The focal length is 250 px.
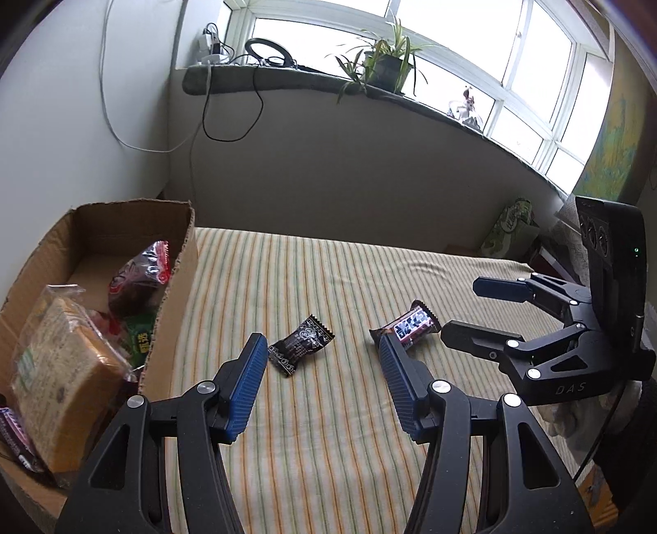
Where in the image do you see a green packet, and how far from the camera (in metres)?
(141, 336), 0.146 metres

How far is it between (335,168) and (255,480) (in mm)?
640

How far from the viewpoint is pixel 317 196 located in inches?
25.96

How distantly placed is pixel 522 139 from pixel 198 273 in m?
2.133

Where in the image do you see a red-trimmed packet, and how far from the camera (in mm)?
[139,275], 146 mm

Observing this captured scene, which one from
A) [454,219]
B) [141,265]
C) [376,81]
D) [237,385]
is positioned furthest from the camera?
[454,219]

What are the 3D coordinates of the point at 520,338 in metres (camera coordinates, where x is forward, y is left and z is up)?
(0.111, -0.115, -0.038)

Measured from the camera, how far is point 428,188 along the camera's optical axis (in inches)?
26.72

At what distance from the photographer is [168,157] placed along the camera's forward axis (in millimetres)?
514

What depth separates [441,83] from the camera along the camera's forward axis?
1.028 m

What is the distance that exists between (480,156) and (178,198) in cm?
90.1

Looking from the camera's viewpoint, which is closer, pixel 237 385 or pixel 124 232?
pixel 237 385

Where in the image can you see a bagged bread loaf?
(57, 369)

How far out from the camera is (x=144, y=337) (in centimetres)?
14.7

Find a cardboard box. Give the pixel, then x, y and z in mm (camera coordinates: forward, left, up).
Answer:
(172, 311), at (145, 100, -26)

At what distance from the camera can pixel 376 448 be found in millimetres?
147

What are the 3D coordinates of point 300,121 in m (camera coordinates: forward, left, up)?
(0.518, 0.055, 0.356)

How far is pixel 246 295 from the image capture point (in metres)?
0.220

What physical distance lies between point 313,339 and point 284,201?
0.531 m

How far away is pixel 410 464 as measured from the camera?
13.8 centimetres

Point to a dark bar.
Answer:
(16, 440)

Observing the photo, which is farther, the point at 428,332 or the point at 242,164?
the point at 242,164

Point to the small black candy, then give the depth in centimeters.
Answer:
(302, 345), 18.8 centimeters
